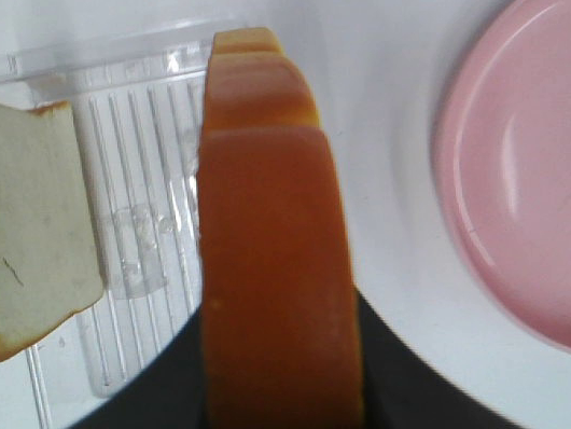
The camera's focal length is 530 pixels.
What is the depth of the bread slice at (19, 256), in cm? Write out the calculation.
True span ≈ 10.4 cm
Edge pixels: (19, 111), (19, 349)
Span in the image = 349 - 111 = 238 px
Distance from the camera = focal length · true span / span in the image = 530 · 10.4 / 238 = 23.2 cm
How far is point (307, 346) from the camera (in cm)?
6.5
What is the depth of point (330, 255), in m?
0.067
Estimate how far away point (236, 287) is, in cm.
6.5
